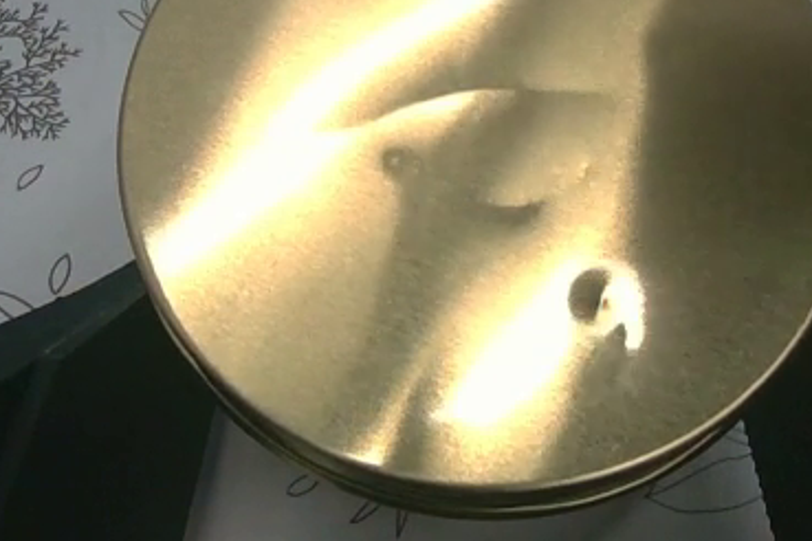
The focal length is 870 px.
Q: how far is the gold lid away from the gripper tips
A. 33 mm B. 104 mm C. 59 mm
A: C
